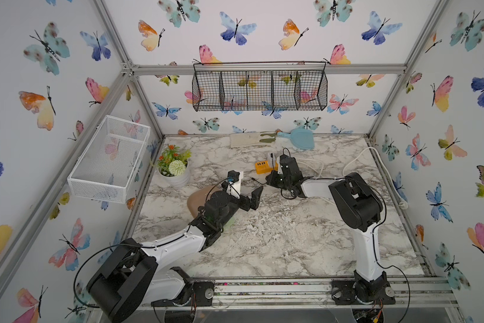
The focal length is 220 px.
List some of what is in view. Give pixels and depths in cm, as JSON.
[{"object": "teal dustpan", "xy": [302, 138], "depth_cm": 122.0}, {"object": "white cloth with green print", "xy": [240, 140], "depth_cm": 120.4}]
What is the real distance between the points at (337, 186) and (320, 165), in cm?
52.6
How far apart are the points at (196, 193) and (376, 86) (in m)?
0.949
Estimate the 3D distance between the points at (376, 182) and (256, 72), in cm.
74.5
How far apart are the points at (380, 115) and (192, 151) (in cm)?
99.8
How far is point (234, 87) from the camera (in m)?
0.998
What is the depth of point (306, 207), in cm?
96.2
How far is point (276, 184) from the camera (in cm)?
93.1
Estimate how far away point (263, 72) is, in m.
0.952
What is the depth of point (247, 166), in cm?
109.8
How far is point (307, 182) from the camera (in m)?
0.754
